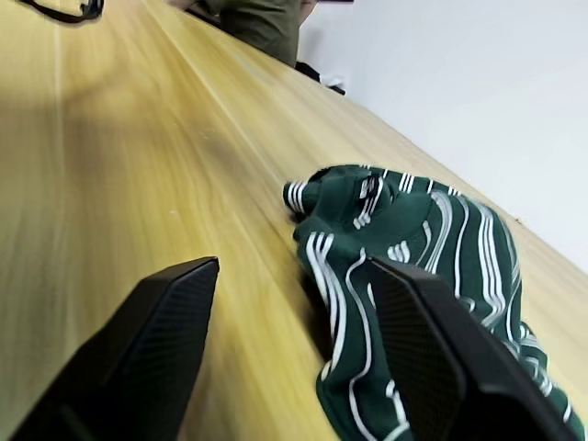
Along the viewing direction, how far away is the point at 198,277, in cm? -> The point at 198,277 sits about 8.6 centimeters away.
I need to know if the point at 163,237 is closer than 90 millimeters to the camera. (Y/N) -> N.
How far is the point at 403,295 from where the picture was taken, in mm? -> Roughly 74 millimeters.
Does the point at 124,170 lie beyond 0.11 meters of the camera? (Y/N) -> Y.
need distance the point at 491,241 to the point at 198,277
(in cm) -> I get 19.8 centimeters.
